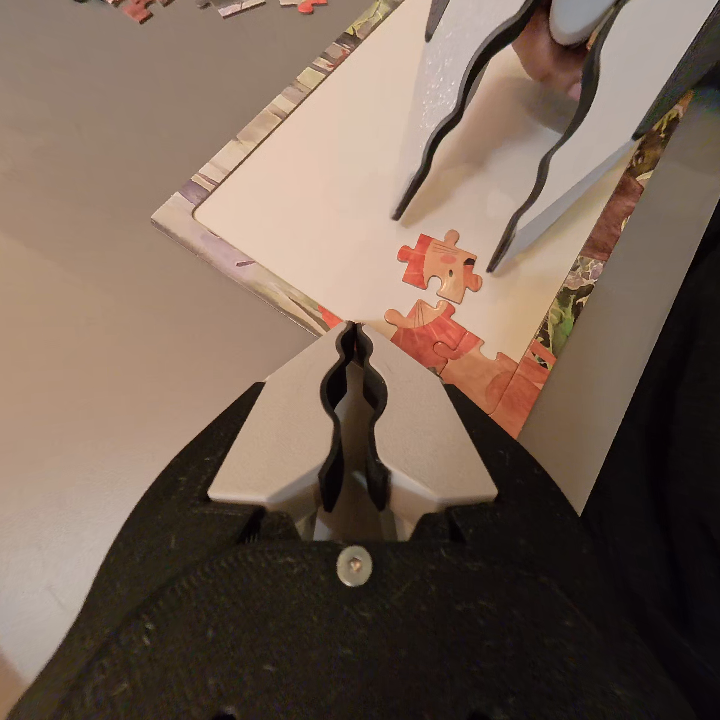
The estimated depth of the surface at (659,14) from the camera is 9.6cm.
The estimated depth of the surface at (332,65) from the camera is 19.3cm.
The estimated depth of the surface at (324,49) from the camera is 19.5cm.
